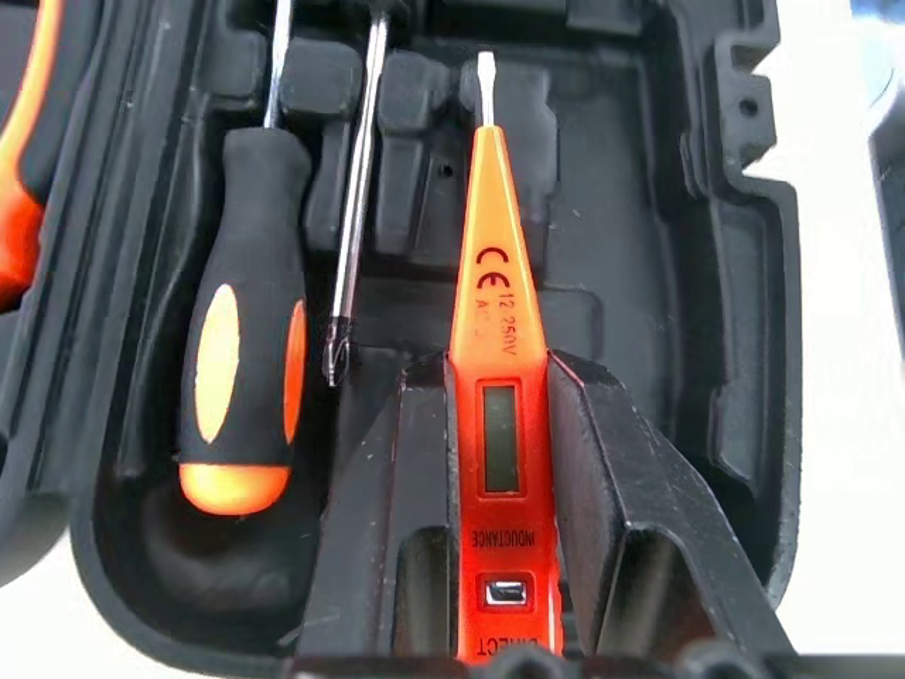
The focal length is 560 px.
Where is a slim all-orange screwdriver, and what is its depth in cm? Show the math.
Position in the image: (488, 304)
Edge pixels: (448, 358), (547, 355)
Span in pixels = sqrt((547 - 448)^2 + (358 - 355)^2) = 99 px
Real span ≈ 1.6 cm
Distance = focal length * real span / span in pixels = 560 * 1.6 / 99 = 9.1 cm
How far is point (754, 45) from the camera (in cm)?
13.4
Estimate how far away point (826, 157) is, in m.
0.166
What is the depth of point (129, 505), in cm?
10.9
